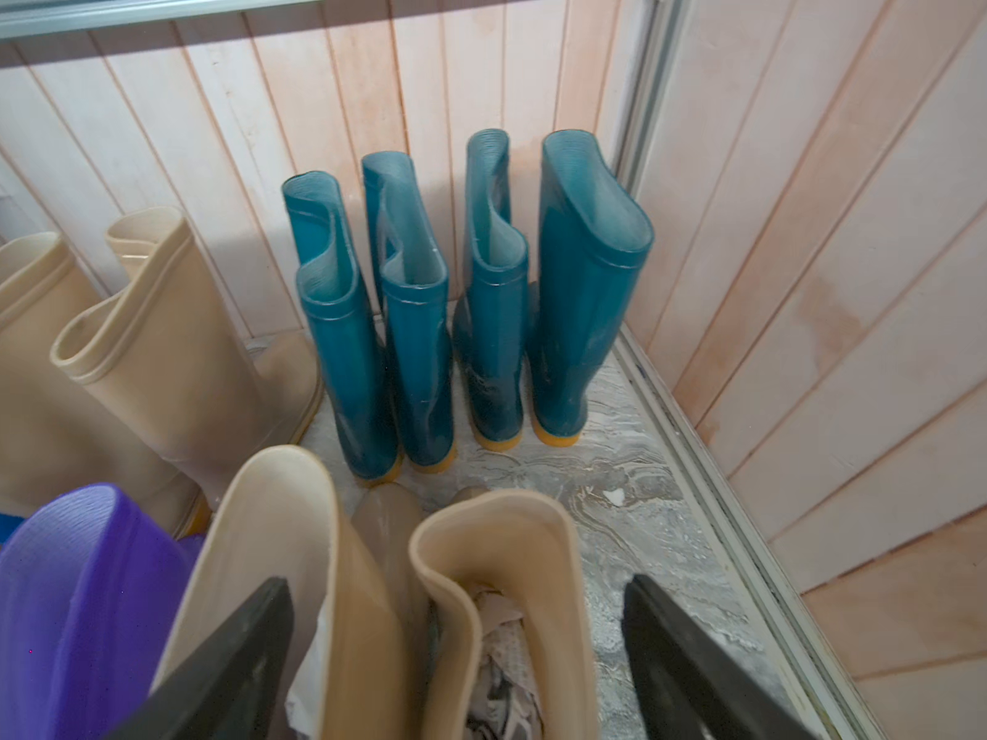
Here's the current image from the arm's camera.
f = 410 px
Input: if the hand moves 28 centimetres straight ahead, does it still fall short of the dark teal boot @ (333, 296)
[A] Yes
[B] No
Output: [B]
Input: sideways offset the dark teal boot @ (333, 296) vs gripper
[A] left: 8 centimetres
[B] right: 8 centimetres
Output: [A]
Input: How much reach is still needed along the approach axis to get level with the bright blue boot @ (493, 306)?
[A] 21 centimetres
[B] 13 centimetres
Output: [A]
